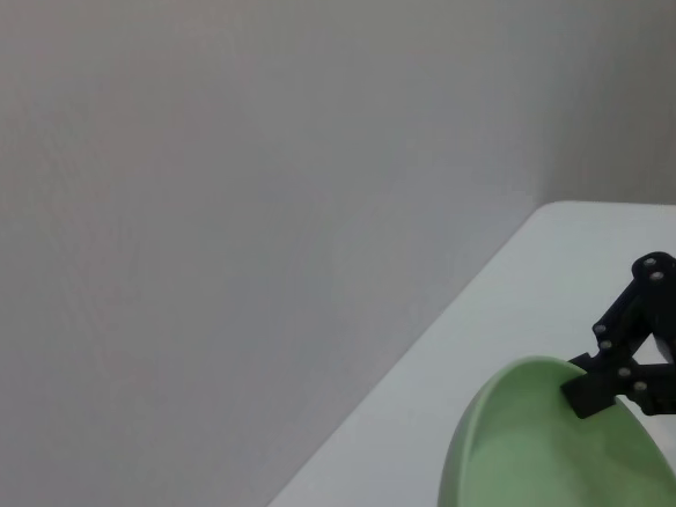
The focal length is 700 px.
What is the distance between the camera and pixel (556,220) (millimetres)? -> 720
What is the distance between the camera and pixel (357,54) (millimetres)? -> 520
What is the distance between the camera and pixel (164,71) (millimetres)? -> 418
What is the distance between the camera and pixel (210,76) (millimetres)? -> 439
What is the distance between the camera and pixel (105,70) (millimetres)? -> 393
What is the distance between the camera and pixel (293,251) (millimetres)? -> 506
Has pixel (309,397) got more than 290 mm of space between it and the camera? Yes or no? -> Yes.
